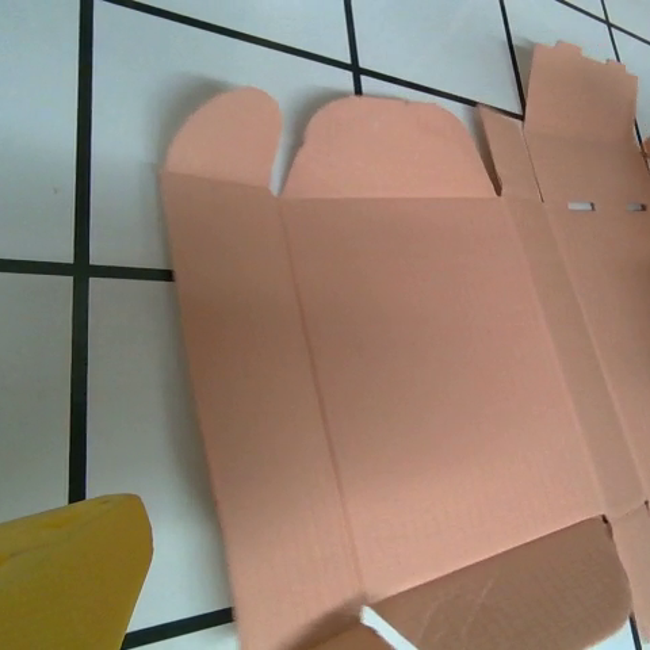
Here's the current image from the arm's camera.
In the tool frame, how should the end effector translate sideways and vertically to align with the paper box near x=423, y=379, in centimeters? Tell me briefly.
It's 0.4 cm right and 3.6 cm down.

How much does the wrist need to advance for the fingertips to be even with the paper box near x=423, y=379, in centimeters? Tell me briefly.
The paper box near x=423, y=379: 10.5 cm.

